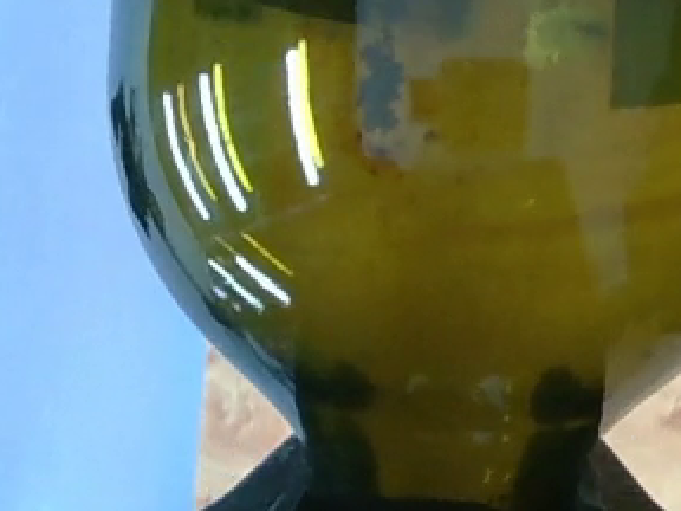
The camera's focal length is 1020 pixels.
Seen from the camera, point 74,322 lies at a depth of 0.903 meters.
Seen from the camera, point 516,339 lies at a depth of 0.093 meters.
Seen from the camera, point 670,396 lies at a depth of 0.367 meters.
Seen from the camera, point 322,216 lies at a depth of 0.092 meters.
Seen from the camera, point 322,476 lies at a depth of 0.107 meters.
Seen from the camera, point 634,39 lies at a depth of 0.086 meters.
